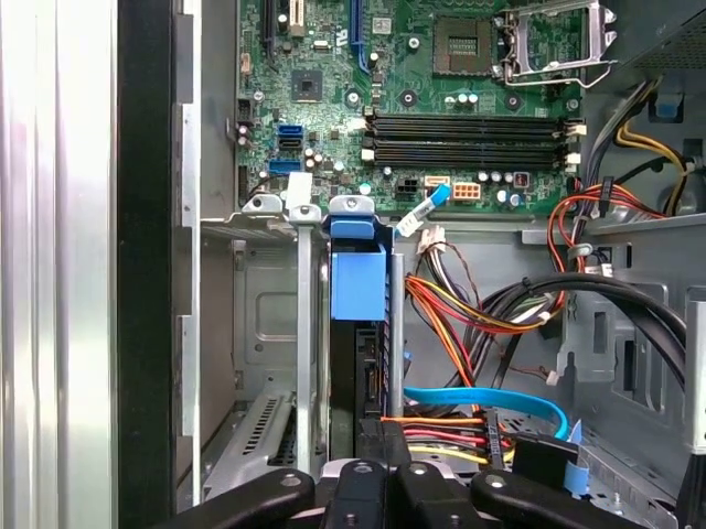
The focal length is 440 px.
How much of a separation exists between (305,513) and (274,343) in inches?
9.16

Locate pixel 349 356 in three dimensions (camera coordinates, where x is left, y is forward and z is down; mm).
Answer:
(2, 174, 34)

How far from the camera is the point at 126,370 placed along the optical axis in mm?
151

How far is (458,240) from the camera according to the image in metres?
0.324

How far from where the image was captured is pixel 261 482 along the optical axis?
0.332 ft

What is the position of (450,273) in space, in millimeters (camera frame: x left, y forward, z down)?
(-72, 324, 3)

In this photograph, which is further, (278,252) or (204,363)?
(278,252)

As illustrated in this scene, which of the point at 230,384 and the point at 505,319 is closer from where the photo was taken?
the point at 505,319

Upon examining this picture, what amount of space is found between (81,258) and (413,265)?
0.725 ft

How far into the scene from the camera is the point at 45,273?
150mm

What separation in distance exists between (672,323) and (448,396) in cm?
11.4

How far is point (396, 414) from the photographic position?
0.590ft

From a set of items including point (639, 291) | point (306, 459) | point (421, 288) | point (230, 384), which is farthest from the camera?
point (230, 384)

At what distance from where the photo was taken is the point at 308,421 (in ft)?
0.571

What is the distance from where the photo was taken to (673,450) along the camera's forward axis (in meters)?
0.225

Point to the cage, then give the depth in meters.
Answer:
(265,319), 0.325 meters

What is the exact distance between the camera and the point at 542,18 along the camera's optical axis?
31.2 cm
